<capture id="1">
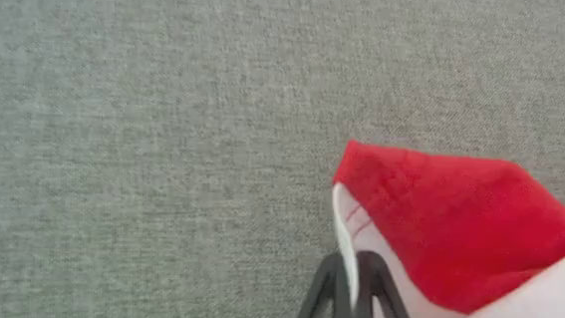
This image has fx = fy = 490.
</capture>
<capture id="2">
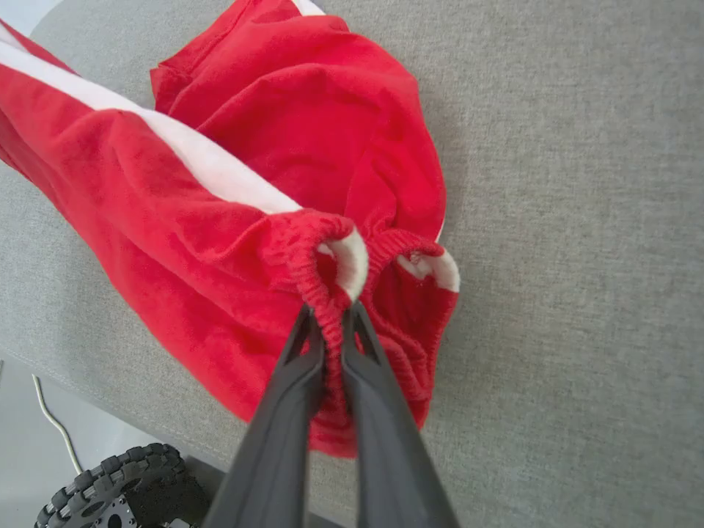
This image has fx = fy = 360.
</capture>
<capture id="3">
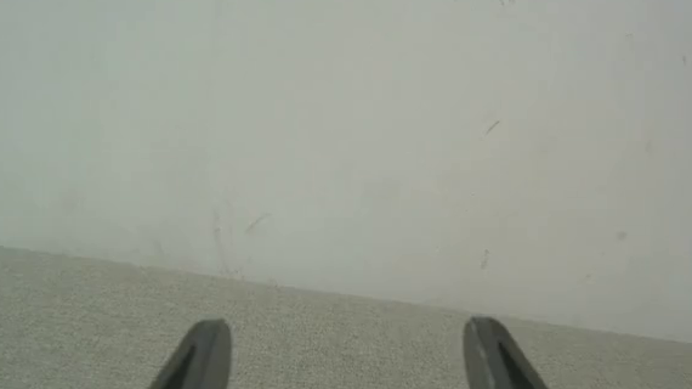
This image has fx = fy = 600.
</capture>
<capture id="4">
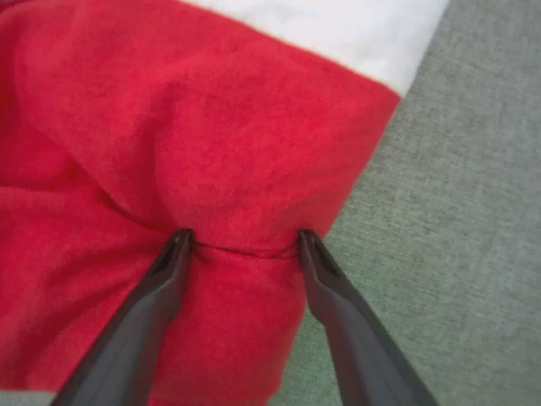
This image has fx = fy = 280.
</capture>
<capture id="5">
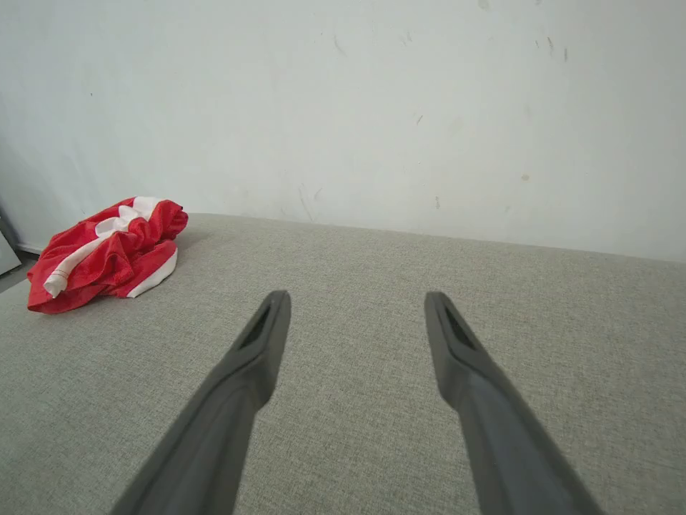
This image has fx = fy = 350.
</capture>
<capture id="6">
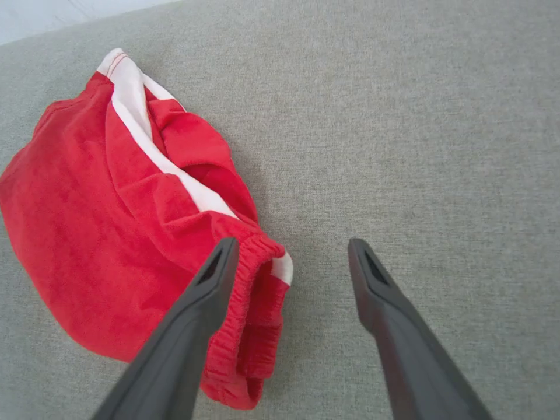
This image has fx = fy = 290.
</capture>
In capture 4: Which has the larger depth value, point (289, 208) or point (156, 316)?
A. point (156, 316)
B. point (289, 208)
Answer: B
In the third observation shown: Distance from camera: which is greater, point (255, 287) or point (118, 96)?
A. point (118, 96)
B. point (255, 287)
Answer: A
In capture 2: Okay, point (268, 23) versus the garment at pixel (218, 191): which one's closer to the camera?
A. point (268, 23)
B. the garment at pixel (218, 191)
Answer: B
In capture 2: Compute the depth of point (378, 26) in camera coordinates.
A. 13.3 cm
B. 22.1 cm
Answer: B
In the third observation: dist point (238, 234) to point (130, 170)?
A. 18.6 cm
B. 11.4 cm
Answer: B
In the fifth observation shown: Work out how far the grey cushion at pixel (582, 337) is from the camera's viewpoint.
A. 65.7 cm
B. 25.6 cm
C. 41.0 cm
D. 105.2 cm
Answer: B
